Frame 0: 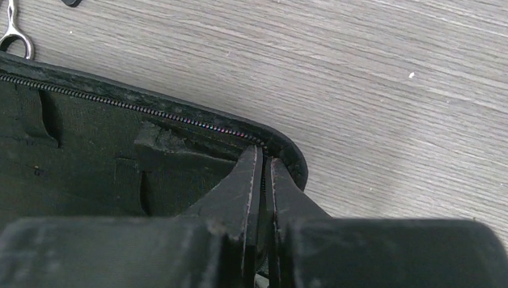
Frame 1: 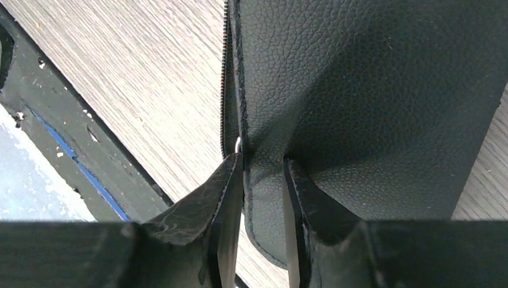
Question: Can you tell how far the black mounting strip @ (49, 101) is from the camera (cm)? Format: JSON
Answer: {"result_cm": 29.5}

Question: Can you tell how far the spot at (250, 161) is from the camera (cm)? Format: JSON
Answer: {"result_cm": 15.1}

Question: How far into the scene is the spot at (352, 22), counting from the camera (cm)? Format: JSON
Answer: {"result_cm": 10.5}

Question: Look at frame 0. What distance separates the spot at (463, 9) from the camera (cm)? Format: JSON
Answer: {"result_cm": 20.3}

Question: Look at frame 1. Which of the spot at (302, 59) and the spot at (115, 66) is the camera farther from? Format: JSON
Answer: {"result": "spot at (115, 66)"}

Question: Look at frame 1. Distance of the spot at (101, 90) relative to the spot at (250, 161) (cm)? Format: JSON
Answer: {"result_cm": 15.0}

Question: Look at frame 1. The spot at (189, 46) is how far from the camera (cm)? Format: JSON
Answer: {"result_cm": 18.5}

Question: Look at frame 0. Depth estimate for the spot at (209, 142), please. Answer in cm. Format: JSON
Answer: {"result_cm": 18.9}

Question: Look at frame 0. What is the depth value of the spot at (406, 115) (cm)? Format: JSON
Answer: {"result_cm": 20.3}

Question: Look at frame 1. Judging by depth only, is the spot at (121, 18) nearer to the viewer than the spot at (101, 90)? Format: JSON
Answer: {"result": true}

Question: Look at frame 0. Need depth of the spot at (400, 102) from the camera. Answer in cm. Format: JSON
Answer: {"result_cm": 20.4}

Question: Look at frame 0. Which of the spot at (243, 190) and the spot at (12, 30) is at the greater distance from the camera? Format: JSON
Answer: {"result": "spot at (12, 30)"}

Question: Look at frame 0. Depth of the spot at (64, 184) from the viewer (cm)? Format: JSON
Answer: {"result_cm": 21.0}

